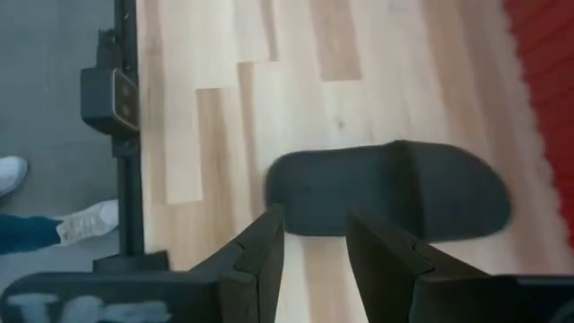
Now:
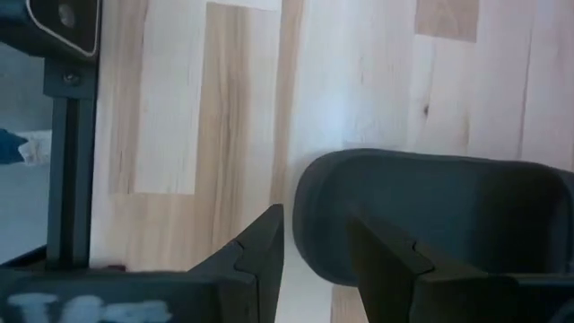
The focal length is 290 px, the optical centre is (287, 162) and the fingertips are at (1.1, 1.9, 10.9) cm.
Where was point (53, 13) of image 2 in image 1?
[122, 110]
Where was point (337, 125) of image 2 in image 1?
[284, 143]
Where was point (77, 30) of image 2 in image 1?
[131, 117]
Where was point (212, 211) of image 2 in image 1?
[215, 210]
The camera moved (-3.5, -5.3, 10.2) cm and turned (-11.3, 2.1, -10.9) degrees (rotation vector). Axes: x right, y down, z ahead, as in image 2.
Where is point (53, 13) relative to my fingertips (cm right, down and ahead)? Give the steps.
Same point in image 1: (122, 110)
Lens distortion: small
With the camera's turn undone = (122, 110) rotated by (11.3, -2.1, 10.9) degrees = (115, 11)
Disparity in x = 115 − 53 = 62 px
Pixels from centre = 115 − 287 = -172 px
Depth = (focal length × move right − pixels from centre × move ahead) / disparity = (290 × (-3.5) − (-172) × 10.2) / 62 = (-1015 − (-1754.4)) / 62 = 739.4 / 62 = 11.9 cm
Right of the camera ≈ -9.7 cm
Down from the camera ≈ -6.3 cm
From the fingertips = (right, down, depth) − fingertips = (-9.7, -6.3, 11.9) − (1.1, 1.9, 10.9) = (-10.8, -8.2, 1.0) cm
Would the fingertips close on that exact spot? no
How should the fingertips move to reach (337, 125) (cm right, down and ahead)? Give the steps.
Same point in image 1: (284, 143)
Lens distortion: small
With the camera's turn undone = (284, 143) rotated by (11.3, -2.1, 10.9) degrees = (282, 83)
Disparity in x = 282 − 337 = -55 px
Pixels from centre = 282 − 287 = -5 px
Depth = (focal length × move right − pixels from centre × move ahead) / disparity = (290 × (-3.5) − (-5) × 10.2) / (-55) = (-1015 − (-51)) / (-55) = -964 / (-55) = 17.5 cm
Right of the camera = (x − centre x) × depth / focal length = (337 − 287) × 17.5 / 290 = 3.0 cm
Down from the camera = (y − centre y) × depth / focal length = (125 − 162) × 17.5 / 290 = -2.2 cm
From the fingertips = (right, down, depth) − fingertips = (3.0, -2.2, 17.5) − (1.1, 1.9, 10.9) = (1.9, -4.1, 6.6) cm
Would the fingertips close on that exact spot? no
